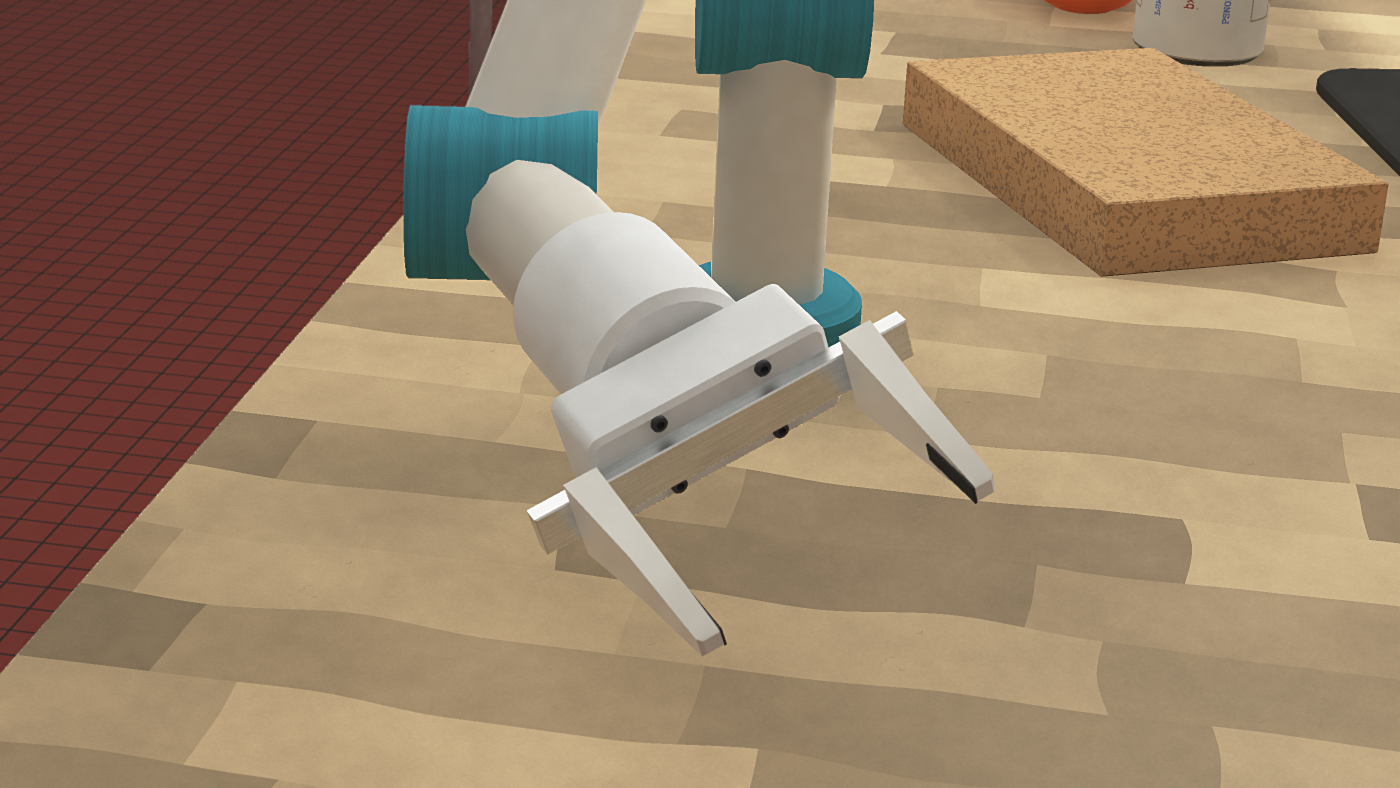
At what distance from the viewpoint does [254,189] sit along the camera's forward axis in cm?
314.7

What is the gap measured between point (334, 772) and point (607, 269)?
164 mm

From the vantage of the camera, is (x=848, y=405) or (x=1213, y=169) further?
(x=1213, y=169)

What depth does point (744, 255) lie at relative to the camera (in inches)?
37.35

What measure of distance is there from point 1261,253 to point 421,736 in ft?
1.762

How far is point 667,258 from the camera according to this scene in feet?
2.442

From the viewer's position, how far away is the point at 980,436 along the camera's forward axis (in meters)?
0.939

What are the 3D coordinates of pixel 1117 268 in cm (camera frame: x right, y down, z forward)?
(18.2, -5.5, 110.0)

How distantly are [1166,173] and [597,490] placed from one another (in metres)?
0.511

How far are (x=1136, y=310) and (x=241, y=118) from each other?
8.206ft

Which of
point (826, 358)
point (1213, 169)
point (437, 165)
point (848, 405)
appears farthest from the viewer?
point (1213, 169)

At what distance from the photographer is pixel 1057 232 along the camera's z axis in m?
1.134

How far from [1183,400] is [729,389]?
1.048ft

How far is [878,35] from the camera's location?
1.447 m

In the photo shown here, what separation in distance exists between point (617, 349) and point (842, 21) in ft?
0.752

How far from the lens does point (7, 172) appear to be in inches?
124.69

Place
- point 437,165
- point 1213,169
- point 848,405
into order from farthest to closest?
point 1213,169 > point 848,405 > point 437,165

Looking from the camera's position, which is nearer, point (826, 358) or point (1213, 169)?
point (826, 358)

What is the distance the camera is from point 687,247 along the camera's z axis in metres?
1.112

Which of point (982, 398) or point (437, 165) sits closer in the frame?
point (437, 165)

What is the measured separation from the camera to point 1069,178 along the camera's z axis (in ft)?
3.668

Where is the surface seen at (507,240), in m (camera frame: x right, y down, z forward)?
(-0.060, -0.048, 0.785)

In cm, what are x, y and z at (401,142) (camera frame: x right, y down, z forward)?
(-39.5, -33.3, 334.3)
